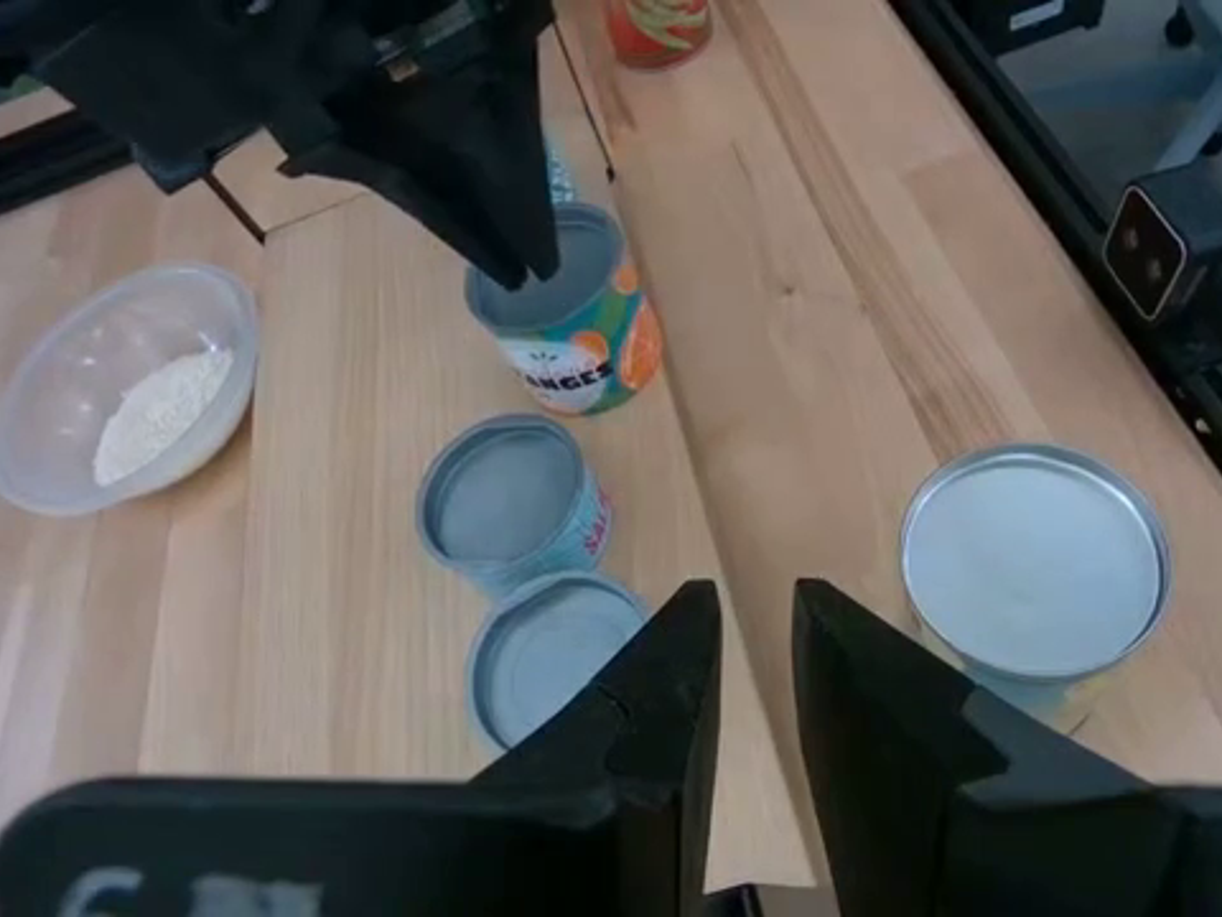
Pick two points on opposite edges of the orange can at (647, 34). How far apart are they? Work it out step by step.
Actual span ~ 6.3 cm
Opposite edges: (609, 34), (709, 34)
Span in the image = 709 - 609 = 100 px
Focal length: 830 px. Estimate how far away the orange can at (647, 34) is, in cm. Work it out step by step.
Distance = focal length * actual span / span in the image = 830 * 6.3 / 100 = 52.3 cm
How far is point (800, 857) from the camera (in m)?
0.24
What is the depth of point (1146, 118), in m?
1.44
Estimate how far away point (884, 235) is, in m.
0.41
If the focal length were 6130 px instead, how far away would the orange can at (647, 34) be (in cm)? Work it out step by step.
Distance = focal length * actual span / span in the image = 6130 * 6.3 / 100 = 386.2 cm
